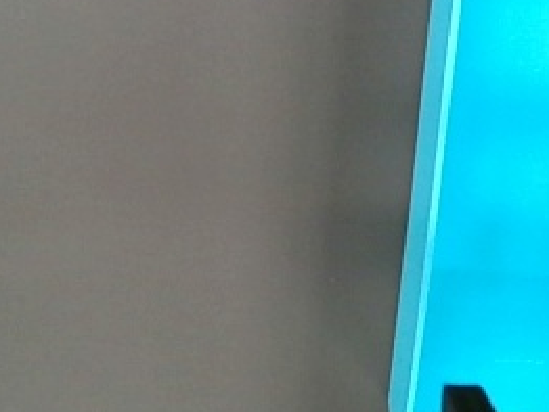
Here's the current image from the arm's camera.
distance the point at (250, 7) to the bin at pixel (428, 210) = 6.4in
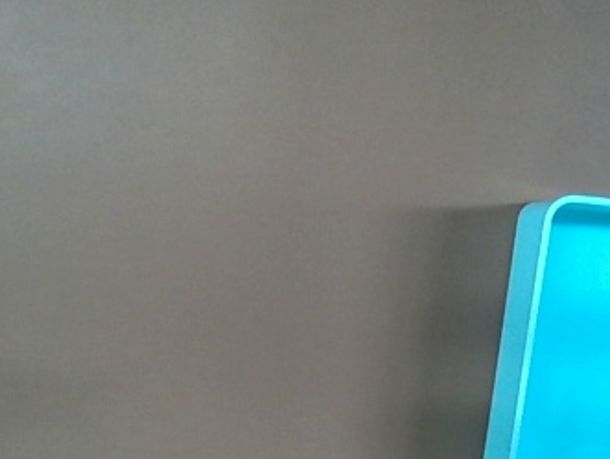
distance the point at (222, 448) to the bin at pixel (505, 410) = 8.2in
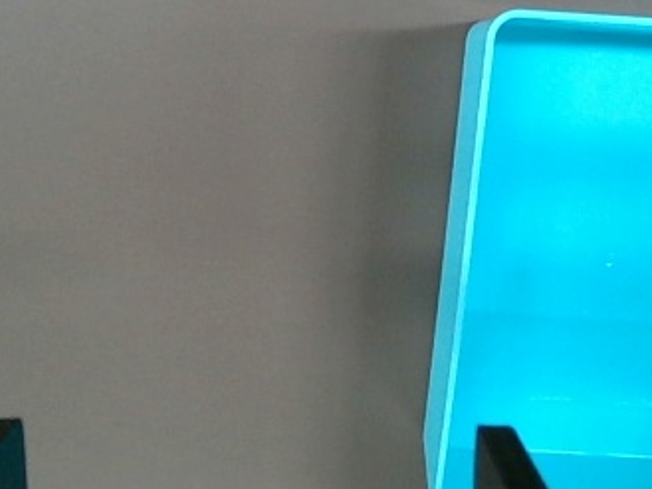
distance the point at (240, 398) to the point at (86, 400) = 4.3in
